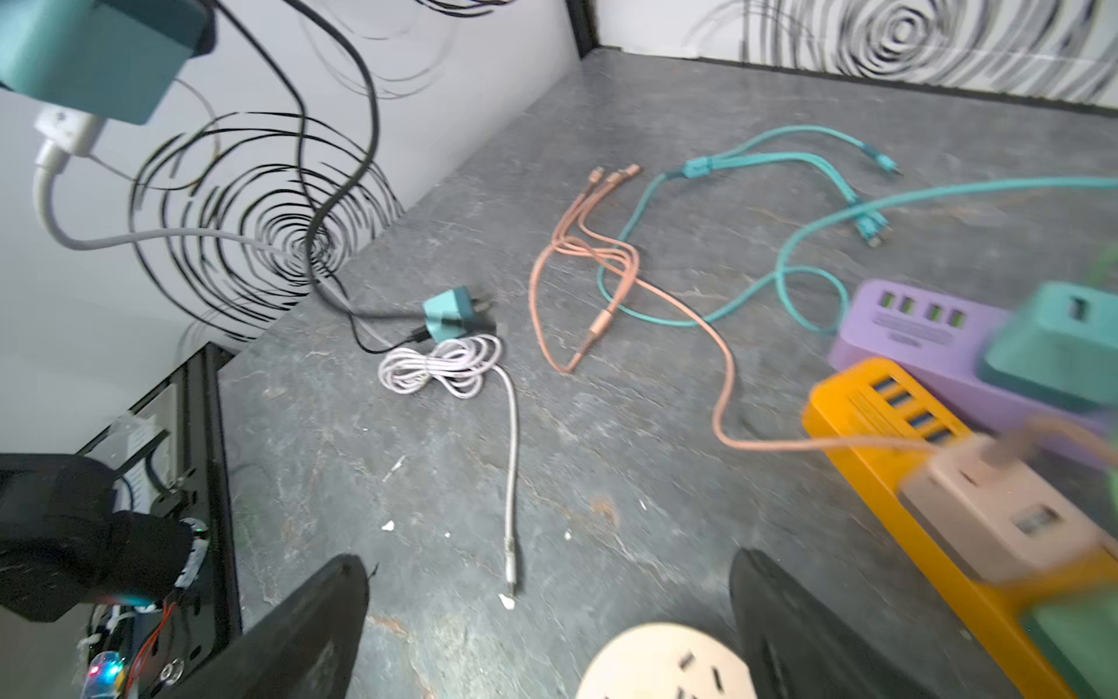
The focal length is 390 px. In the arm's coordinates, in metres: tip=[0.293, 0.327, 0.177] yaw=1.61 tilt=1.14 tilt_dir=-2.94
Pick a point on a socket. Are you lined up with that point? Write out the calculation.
Socket: at (666, 663)
Going straight down, the gripper lands at: (643, 617)
Gap right in the picture ≈ 0.011 m
Gap up in the picture ≈ -0.018 m
Picture right, in the arm's axes = (cos(yaw), sin(yaw)) = (cos(1.61), sin(1.61)) = (-0.039, 0.999)
Picture up, in the arm's axes = (-sin(yaw), cos(yaw)) = (-0.999, -0.039)
Move = gap right · picture right + gap up · picture up = 0.011 · (-0.039, 0.999) + (-0.018) · (-0.999, -0.039) = (0.018, 0.012) m
Goal = tip + move = (0.293, 0.327) + (0.018, 0.012) = (0.311, 0.339) m
Length of the move = √(0.018² + 0.012²) = 0.022 m
Lined up (within 0.02 m)? 0.022 ≥ 0.02, so no
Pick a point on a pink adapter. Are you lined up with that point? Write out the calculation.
Pink adapter: at (997, 514)
Going straight down, the gripper lands at: (643, 617)
Gap right in the picture ≈ 0.138 m
Gap up in the picture ≈ 0.020 m
Picture right, in the arm's axes = (cos(yaw), sin(yaw)) = (cos(1.61), sin(1.61)) = (-0.039, 0.999)
Picture up, in the arm's axes = (-sin(yaw), cos(yaw)) = (-0.999, -0.039)
Move = gap right · picture right + gap up · picture up = 0.138 · (-0.039, 0.999) + 0.020 · (-0.999, -0.039) = (-0.025, 0.137) m
Goal = tip + move = (0.293, 0.327) + (-0.025, 0.137) = (0.268, 0.464) m
Length of the move = √((-0.025)² + 0.137²) = 0.139 m
Lined up (within 0.02 m)? 0.139 ≥ 0.02, so no
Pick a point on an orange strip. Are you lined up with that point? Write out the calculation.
Orange strip: at (877, 411)
Going straight down, the gripper lands at: (643, 617)
Gap right in the picture ≈ 0.140 m
Gap up in the picture ≈ 0.079 m
Picture right, in the arm's axes = (cos(yaw), sin(yaw)) = (cos(1.61), sin(1.61)) = (-0.039, 0.999)
Picture up, in the arm's axes = (-sin(yaw), cos(yaw)) = (-0.999, -0.039)
Move = gap right · picture right + gap up · picture up = 0.140 · (-0.039, 0.999) + 0.079 · (-0.999, -0.039) = (-0.084, 0.137) m
Goal = tip + move = (0.293, 0.327) + (-0.084, 0.137) = (0.209, 0.464) m
Length of the move = √((-0.084)² + 0.137²) = 0.161 m
Lined up (within 0.02 m)? 0.161 ≥ 0.02, so no
